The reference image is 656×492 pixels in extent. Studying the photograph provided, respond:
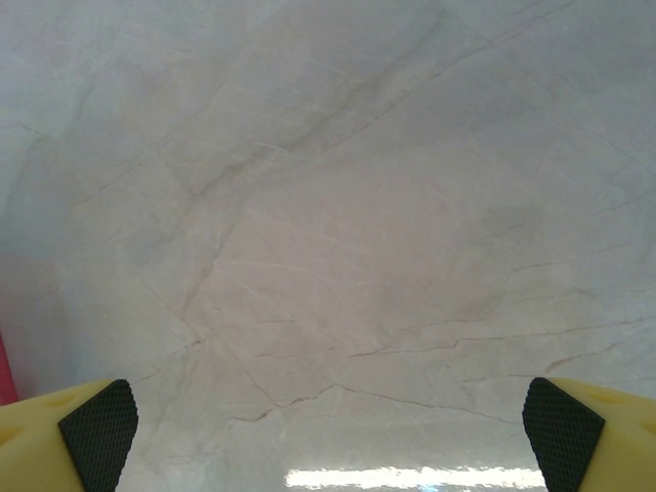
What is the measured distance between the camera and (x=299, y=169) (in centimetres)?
19.6

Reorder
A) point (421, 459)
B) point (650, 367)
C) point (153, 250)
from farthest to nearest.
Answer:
1. point (153, 250)
2. point (421, 459)
3. point (650, 367)

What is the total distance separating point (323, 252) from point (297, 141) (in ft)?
0.182

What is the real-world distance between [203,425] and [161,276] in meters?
0.088

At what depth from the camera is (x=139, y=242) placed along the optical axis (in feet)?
0.786

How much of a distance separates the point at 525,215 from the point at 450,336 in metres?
0.058

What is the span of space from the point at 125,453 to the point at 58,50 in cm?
28.1

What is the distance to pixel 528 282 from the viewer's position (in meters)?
0.158

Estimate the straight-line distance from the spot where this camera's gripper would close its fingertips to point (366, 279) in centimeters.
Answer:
9.6

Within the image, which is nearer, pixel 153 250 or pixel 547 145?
pixel 547 145

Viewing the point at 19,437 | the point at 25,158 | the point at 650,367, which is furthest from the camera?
the point at 25,158

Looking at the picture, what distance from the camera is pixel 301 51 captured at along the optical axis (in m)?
0.194

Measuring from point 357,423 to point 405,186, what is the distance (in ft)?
0.368

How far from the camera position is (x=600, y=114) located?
147mm

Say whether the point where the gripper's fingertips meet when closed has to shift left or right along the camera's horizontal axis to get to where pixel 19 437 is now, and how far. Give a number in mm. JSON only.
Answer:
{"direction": "left", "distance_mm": 51}

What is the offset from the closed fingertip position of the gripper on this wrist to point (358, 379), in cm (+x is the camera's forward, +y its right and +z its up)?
(9.5, 1.5, -2.7)

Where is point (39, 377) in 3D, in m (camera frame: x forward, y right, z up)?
(0.282, -0.201, -0.092)

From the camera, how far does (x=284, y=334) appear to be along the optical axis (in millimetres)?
202

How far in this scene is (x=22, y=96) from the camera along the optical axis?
28.1 centimetres

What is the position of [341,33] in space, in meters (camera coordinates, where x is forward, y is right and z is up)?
(0.186, 0.009, 0.100)

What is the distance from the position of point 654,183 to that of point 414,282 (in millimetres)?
93

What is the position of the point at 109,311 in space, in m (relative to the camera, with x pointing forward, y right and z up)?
(0.252, -0.135, -0.040)

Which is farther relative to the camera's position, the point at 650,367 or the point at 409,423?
the point at 409,423

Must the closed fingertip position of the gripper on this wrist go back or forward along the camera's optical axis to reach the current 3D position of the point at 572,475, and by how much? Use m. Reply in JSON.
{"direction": "back", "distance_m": 0.017}

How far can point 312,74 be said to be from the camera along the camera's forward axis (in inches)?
7.57

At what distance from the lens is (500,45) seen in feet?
0.523

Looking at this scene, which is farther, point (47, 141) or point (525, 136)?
point (47, 141)
